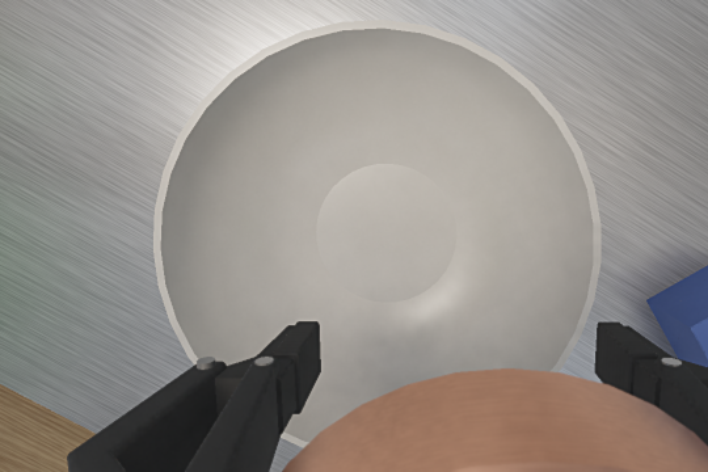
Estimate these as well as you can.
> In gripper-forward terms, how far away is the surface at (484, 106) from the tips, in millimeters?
69 mm
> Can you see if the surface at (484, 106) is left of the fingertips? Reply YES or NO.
NO
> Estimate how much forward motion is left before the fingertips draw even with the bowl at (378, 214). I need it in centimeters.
9.5 cm
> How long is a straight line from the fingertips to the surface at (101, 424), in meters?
0.230 m
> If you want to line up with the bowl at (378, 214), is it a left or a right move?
left
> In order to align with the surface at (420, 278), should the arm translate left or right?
left
